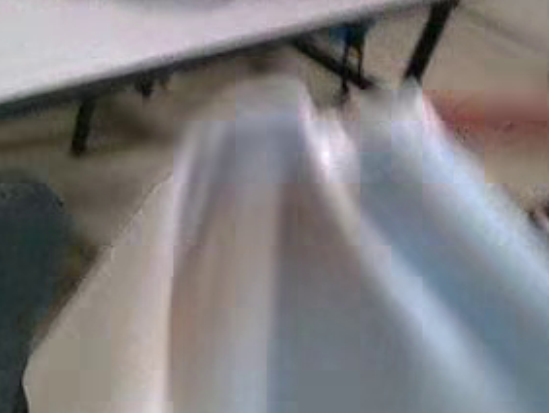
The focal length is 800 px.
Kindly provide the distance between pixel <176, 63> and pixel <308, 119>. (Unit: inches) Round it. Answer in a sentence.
From pixel <176, 63> to pixel <308, 119> it is 16 in.
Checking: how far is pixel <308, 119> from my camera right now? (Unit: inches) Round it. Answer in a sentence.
Pixel <308, 119> is at a depth of 5 in.
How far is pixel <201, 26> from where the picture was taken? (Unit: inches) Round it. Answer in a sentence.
From where the picture was taken, pixel <201, 26> is about 22 in away.
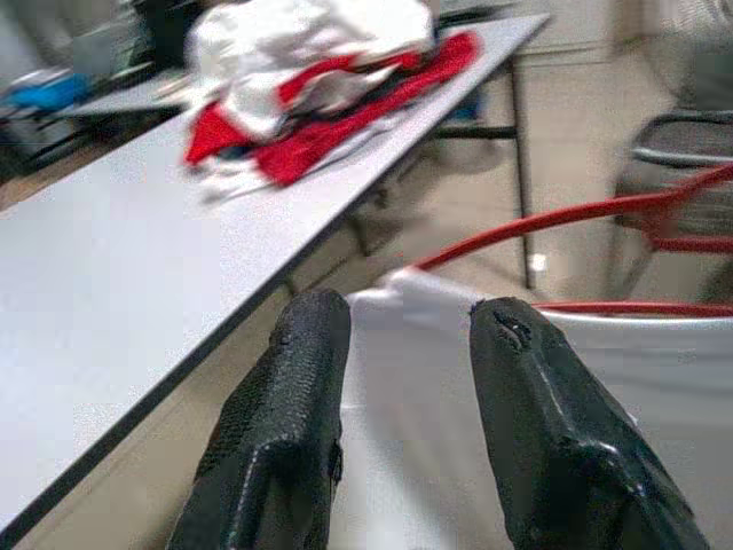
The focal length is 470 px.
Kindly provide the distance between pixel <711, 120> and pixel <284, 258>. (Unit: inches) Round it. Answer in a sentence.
From pixel <711, 120> to pixel <284, 258> it is 42 in.
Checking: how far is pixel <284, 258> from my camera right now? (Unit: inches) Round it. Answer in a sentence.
Pixel <284, 258> is at a depth of 18 in.
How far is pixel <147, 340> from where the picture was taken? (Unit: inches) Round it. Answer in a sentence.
From where the picture was taken, pixel <147, 340> is about 16 in away.
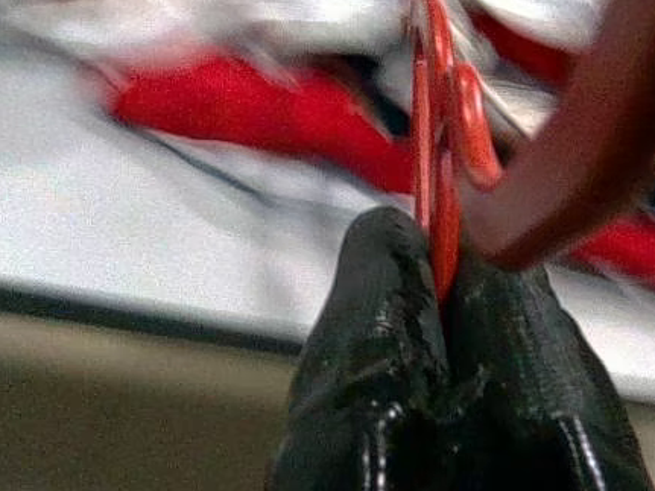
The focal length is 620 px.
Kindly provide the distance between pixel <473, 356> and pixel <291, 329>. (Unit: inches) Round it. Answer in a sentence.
From pixel <473, 356> to pixel <291, 329> it is 8 in.
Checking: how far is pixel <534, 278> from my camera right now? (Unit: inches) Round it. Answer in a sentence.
Pixel <534, 278> is at a depth of 3 in.
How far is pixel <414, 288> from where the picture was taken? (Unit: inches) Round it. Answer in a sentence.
From where the picture was taken, pixel <414, 288> is about 3 in away.
